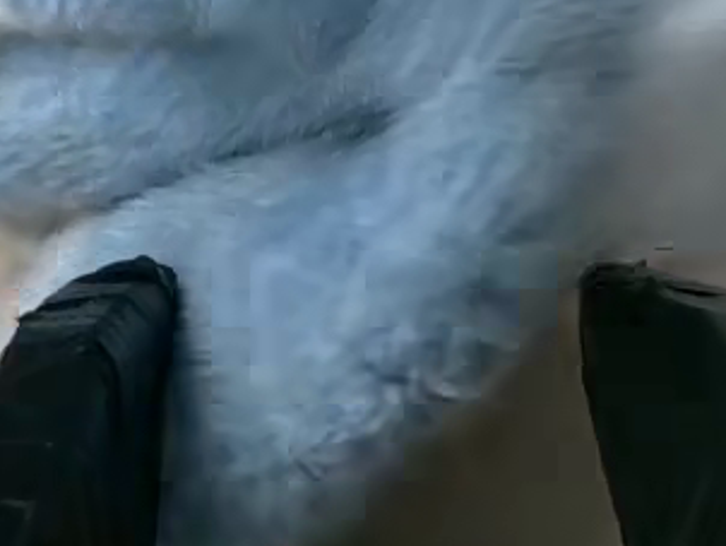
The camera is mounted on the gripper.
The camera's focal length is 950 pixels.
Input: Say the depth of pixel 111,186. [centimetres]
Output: It's roughly 11.1 cm from the lens.
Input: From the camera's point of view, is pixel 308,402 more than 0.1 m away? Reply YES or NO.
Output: NO
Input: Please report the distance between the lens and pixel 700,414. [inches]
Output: Close to 3.0 in.
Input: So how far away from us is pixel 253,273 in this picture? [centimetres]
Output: About 9.1 cm.
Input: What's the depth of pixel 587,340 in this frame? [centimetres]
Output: It's 8.6 cm away.
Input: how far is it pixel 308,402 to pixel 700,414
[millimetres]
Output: roughly 31 mm
